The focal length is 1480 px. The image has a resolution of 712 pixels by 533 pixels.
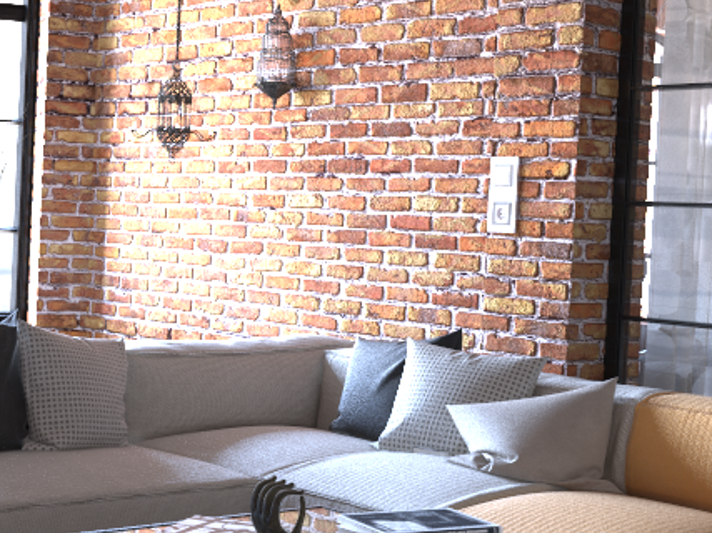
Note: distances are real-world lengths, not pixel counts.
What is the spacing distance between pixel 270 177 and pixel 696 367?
6.65 ft

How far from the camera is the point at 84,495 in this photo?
375cm

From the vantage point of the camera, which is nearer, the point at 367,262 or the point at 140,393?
the point at 140,393

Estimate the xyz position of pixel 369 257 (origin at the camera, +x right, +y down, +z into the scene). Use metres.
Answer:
(0.05, -0.03, 5.49)

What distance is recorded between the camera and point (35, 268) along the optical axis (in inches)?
273

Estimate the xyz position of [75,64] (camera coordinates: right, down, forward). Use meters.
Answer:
(-1.32, -0.95, 6.91)

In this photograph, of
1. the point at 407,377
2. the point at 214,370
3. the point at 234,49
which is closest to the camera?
the point at 407,377

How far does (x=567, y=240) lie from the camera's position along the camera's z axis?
479 cm

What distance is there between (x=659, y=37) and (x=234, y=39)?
2.03 m

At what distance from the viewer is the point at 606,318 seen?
16.1 ft

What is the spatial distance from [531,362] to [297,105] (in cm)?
185

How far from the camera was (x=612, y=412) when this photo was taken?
4.19 meters

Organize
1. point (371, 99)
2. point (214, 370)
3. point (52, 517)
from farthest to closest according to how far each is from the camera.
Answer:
1. point (371, 99)
2. point (214, 370)
3. point (52, 517)

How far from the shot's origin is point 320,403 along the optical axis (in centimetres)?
513

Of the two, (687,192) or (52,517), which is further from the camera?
(687,192)

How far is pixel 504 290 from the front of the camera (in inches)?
196

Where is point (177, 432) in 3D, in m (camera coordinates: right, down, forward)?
(-0.57, 0.53, 4.75)

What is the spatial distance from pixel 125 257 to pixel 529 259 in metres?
2.44

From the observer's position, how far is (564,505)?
366 centimetres

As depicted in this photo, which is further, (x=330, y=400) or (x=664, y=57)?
(x=330, y=400)

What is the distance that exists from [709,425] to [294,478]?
3.70 ft

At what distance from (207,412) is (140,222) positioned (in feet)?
6.65

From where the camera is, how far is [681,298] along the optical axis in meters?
4.70
